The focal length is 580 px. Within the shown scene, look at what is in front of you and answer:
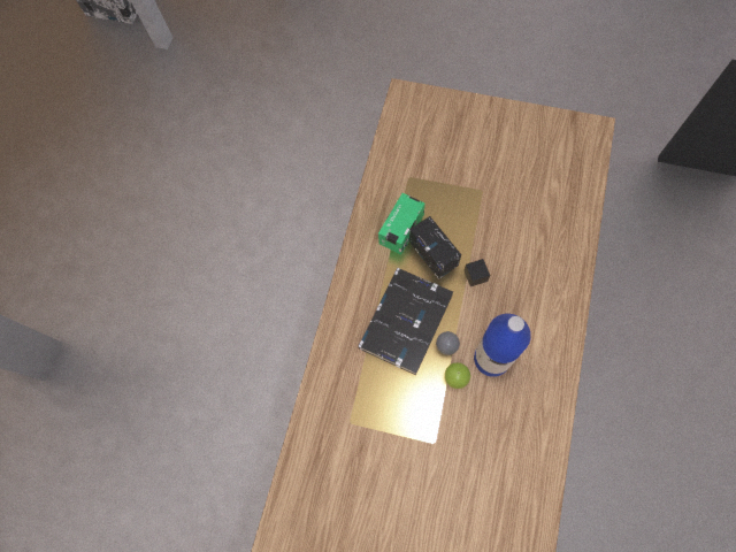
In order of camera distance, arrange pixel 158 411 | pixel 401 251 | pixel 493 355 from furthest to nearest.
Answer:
1. pixel 158 411
2. pixel 401 251
3. pixel 493 355

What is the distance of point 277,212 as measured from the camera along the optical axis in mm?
2623

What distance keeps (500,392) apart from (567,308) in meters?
0.27

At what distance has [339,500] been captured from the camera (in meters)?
1.32

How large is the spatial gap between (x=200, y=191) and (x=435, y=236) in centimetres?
157.3

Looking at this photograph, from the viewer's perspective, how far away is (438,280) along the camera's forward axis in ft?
4.88

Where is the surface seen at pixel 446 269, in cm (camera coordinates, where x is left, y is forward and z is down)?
(-19.7, 146.0, -1.6)

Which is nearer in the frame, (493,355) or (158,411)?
(493,355)

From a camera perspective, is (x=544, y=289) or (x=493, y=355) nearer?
(x=493, y=355)

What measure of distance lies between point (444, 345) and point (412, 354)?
0.08 metres

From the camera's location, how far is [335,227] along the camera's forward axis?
8.475ft

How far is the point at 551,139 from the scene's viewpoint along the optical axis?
1.61 metres

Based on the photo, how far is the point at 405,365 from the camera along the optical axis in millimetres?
1389

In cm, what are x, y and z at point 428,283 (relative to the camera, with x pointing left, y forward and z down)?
(-15.0, 145.7, 1.9)

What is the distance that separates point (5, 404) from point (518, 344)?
218.9cm

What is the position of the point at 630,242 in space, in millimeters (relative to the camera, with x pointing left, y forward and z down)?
(-1119, 2488, -144)

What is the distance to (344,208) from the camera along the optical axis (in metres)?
2.61

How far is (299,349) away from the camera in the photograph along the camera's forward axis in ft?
7.87

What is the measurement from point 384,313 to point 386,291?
0.187ft

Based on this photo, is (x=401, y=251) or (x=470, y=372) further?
(x=401, y=251)

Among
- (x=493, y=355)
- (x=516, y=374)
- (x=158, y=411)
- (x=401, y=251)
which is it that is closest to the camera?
(x=493, y=355)

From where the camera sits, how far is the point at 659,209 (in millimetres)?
2534

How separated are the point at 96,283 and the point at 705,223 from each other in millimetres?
2641
